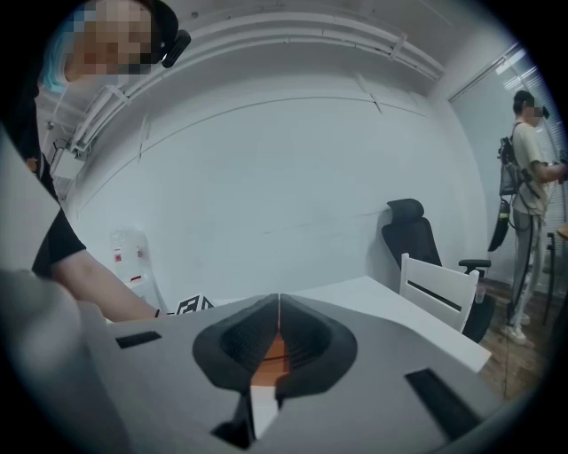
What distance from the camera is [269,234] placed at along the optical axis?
0.866 meters

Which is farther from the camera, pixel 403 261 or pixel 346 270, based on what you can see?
pixel 346 270

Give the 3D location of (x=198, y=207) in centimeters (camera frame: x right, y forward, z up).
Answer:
(-61.7, 87.5, 14.1)

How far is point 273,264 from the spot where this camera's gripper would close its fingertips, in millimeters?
784

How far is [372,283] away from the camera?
0.516 metres

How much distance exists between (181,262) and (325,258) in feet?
3.519

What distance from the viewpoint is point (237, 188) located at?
871 mm

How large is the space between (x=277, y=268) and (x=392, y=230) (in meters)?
0.799

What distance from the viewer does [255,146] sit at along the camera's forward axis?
872mm

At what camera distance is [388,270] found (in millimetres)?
851

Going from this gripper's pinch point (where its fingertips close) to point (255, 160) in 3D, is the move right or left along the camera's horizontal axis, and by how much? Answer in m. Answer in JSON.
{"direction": "left", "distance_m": 0.189}

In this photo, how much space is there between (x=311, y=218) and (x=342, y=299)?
0.525 m

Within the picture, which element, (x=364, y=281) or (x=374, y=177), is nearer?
(x=364, y=281)

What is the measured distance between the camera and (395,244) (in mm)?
686

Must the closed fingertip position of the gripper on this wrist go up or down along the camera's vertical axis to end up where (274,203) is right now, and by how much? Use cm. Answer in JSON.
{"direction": "up", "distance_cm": 20.9}

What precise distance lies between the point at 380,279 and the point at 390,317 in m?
0.720

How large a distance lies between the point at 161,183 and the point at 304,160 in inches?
46.94

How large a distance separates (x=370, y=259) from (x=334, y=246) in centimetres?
30.7

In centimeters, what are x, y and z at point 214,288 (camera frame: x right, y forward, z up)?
(-50.5, 87.1, -45.1)

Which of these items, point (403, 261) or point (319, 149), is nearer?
point (403, 261)

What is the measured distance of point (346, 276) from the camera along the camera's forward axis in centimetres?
85.6

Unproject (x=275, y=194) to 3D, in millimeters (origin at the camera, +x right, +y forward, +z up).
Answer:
(-50, 867, 216)

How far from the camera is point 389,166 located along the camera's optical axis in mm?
858

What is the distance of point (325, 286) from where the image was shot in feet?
2.009

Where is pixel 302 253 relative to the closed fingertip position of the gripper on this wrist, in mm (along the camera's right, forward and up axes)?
(131, 755, -117)
